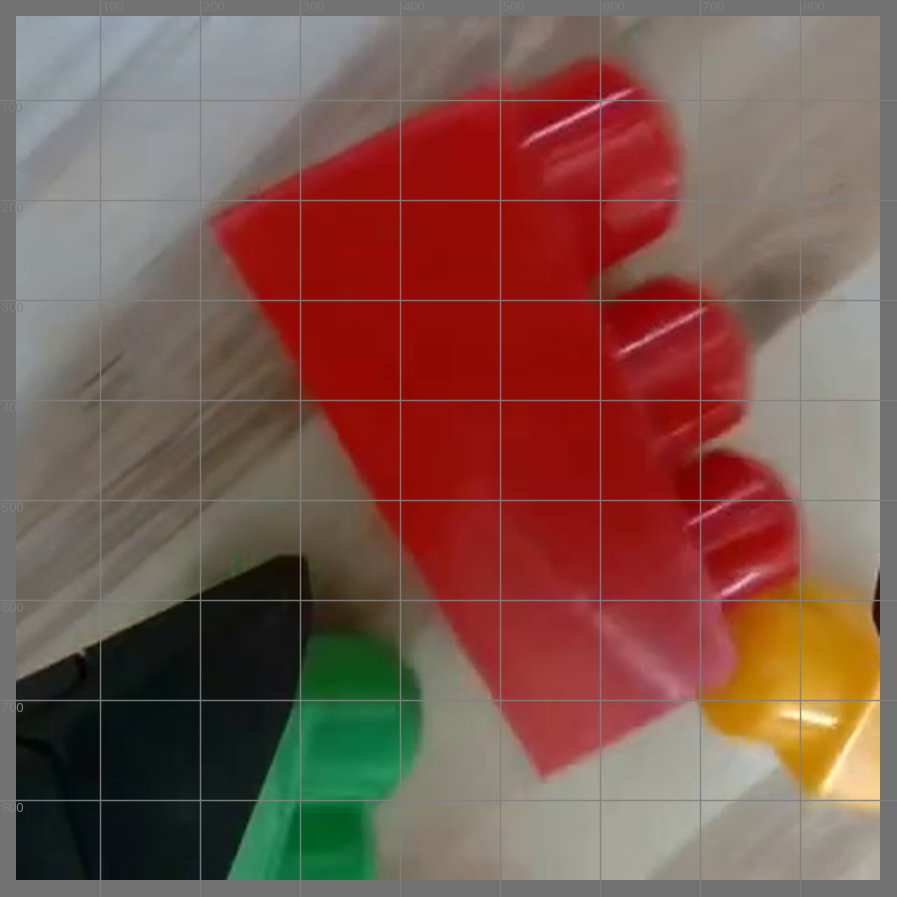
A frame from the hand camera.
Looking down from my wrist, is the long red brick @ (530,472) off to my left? yes
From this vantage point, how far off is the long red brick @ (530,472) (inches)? Roughly 4.1 inches from the viewpoint.
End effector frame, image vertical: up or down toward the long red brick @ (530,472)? Move up in the image.
